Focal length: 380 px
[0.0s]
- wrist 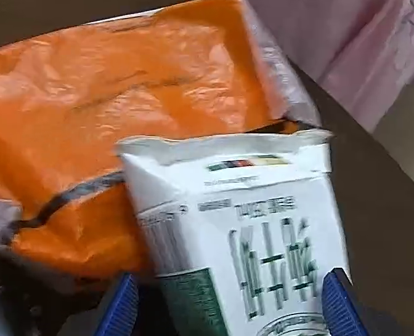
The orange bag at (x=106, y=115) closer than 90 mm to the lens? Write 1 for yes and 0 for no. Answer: 0
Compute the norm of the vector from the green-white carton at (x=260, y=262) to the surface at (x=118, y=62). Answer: roughly 96 mm
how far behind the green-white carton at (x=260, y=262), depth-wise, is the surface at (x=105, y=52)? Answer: roughly 45 mm
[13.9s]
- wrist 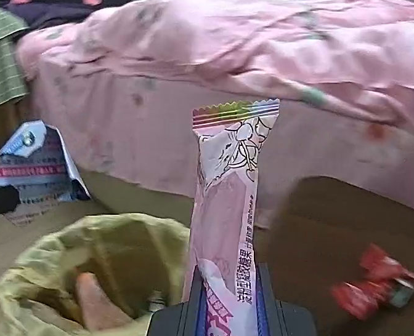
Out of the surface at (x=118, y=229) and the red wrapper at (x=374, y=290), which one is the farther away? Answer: the surface at (x=118, y=229)
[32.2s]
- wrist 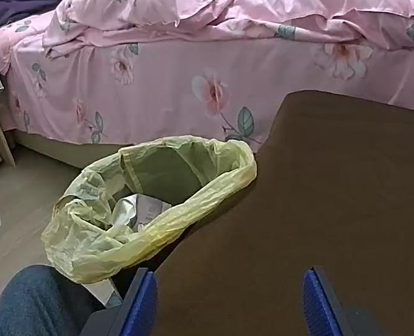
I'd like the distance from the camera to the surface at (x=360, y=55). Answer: roughly 593 mm
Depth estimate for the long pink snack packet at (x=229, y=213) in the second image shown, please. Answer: roughly 117 mm
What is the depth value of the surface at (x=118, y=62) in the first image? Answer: roughly 147 mm
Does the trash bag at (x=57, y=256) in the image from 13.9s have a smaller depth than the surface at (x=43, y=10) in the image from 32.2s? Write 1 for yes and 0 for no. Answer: 1
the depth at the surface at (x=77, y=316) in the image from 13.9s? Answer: roughly 403 mm
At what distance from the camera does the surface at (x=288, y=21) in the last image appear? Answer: roughly 658 mm
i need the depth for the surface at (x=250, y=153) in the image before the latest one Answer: roughly 128 mm
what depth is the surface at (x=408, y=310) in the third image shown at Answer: roughly 247 mm
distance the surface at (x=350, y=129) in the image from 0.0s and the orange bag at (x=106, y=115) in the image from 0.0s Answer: roughly 164 mm
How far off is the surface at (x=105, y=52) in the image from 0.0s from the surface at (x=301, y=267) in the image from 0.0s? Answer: roughly 111 mm
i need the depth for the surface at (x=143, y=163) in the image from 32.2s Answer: roughly 555 mm
